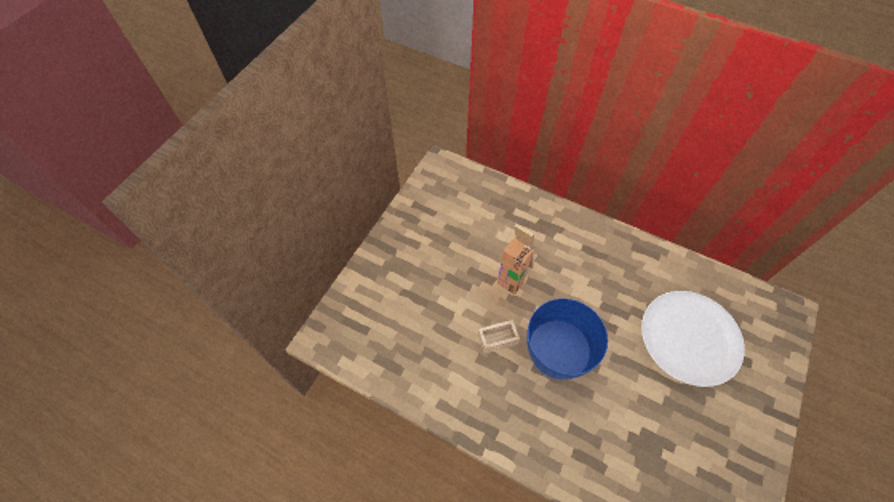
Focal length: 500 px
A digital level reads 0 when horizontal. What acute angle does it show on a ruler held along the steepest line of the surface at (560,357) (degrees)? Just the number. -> 0
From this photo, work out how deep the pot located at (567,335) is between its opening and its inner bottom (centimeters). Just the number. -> 8.7
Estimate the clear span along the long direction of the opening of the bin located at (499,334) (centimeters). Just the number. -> 6.5
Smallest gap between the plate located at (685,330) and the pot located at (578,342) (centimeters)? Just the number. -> 10.7
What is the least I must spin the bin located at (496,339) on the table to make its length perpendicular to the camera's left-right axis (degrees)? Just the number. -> 75
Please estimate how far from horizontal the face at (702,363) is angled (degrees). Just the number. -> 0
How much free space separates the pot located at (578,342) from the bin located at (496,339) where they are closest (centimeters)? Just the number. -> 1.5
